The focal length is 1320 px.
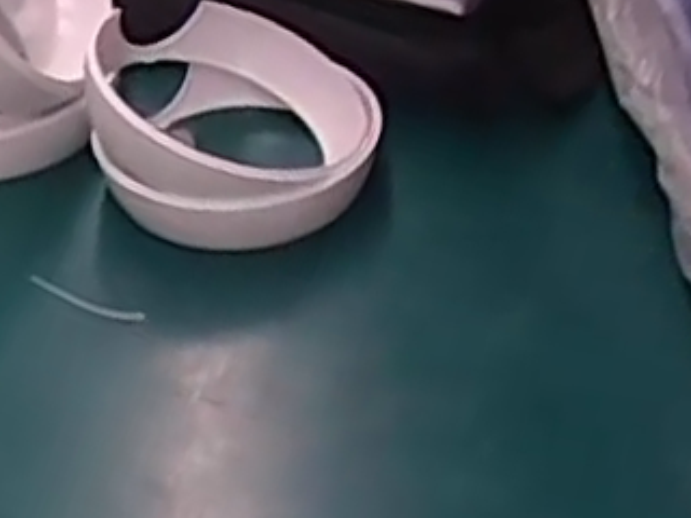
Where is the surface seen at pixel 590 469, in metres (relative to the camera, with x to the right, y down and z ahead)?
(0.080, 0.070, 0.441)

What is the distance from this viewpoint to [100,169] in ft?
1.773

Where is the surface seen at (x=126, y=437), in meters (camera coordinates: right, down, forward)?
(-0.076, 0.062, 0.449)

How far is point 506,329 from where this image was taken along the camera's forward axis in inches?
19.47

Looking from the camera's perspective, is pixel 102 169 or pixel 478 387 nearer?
pixel 478 387

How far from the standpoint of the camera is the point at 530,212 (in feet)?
1.817

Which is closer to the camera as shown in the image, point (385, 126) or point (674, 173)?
point (674, 173)

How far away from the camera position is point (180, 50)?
1.918 ft

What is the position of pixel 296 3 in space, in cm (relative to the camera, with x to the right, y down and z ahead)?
(-2.2, -11.3, 59.2)

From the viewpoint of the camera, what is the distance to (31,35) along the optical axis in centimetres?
59.7

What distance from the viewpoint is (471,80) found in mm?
581

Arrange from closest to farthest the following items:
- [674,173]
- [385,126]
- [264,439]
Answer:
[264,439], [674,173], [385,126]

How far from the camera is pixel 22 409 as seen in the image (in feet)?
1.504

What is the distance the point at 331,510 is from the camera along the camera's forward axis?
0.417 metres

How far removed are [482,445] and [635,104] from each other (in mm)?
161

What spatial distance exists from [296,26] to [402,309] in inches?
6.24

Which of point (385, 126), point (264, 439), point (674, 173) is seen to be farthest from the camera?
point (385, 126)

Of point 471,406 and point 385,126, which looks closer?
point 471,406

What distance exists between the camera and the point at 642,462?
453 millimetres

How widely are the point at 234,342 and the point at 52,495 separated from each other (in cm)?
9.5

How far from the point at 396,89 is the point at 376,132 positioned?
0.038 meters

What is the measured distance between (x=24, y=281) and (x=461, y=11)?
0.723 feet

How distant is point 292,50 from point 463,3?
0.247ft
